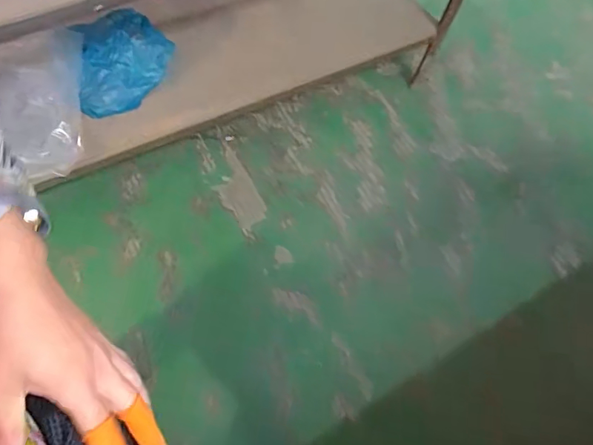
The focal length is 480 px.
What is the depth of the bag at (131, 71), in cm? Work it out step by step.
Endpoints: (124, 9), (124, 113)
True size ≈ 23.9 cm
Size in the image = 113 - 9 = 104 px
Depth = focal length * true size / size in the image = 480 * 23.9 / 104 = 110.3 cm
